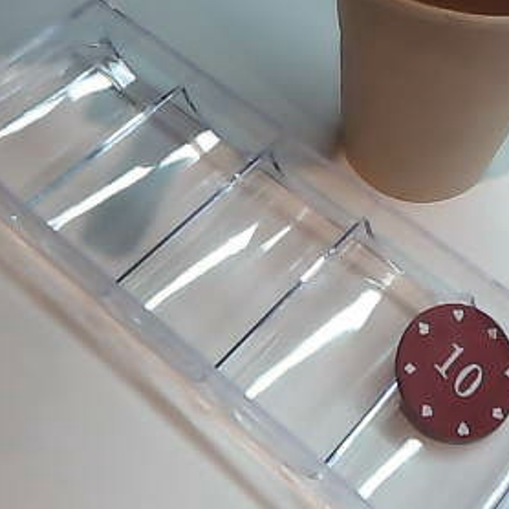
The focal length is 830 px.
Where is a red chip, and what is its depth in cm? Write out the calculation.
Pixel: (456, 368)
Edge pixels: (456, 304), (456, 442)
Apparent size = 442 − 304 = 138 px
True size ≈ 3.8 cm
Distance from the camera = focal length × true size / apparent size = 830 × 3.8 / 138 = 22.9 cm
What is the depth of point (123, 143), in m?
0.287
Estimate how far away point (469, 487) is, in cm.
23.1
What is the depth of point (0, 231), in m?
0.268
